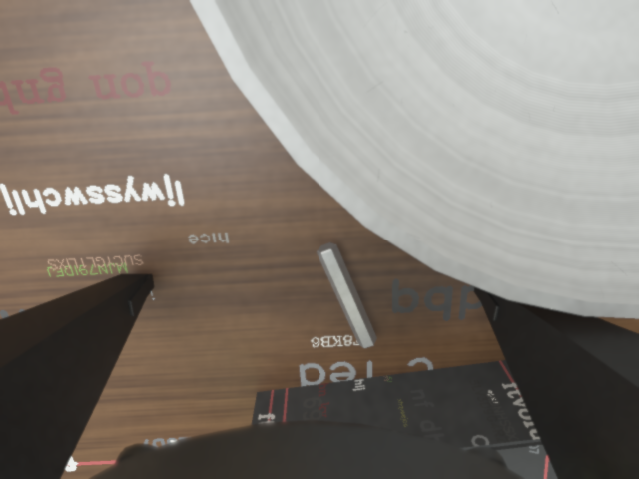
Starting from the current fingertip position, how should the arm move in the gripper frame to reach the driver bit? Round it.
You'd move 1 cm to the right, 0 cm down and 0 cm back.
